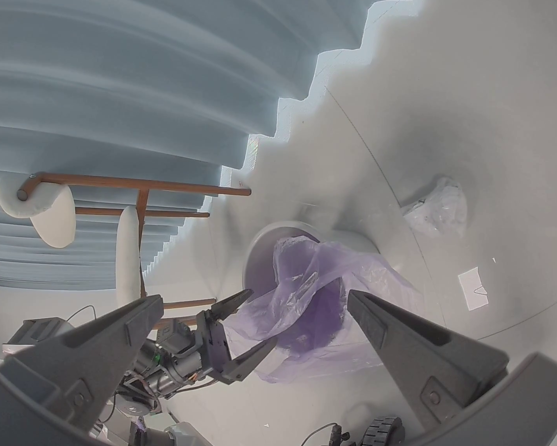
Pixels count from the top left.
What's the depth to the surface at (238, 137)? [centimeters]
The camera is 69.5cm from the surface at (238, 137).
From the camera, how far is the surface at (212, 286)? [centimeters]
The camera is 97.9cm from the surface at (212, 286).
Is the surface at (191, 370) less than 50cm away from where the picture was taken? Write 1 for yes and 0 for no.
1
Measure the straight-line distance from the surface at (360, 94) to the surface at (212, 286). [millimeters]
About 1003mm apart.
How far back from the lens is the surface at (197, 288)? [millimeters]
Around 1101mm.
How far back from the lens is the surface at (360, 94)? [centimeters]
I'd say 44.1cm.
